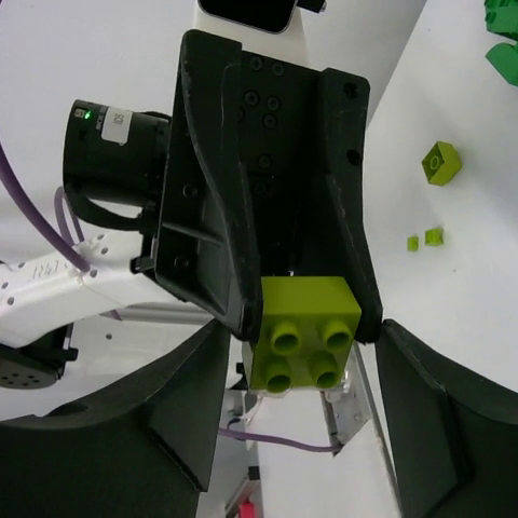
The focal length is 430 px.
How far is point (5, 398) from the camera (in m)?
1.03
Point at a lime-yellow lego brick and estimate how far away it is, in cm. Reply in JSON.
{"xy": [310, 321], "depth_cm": 12.4}
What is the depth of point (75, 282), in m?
0.33
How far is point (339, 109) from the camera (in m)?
0.18
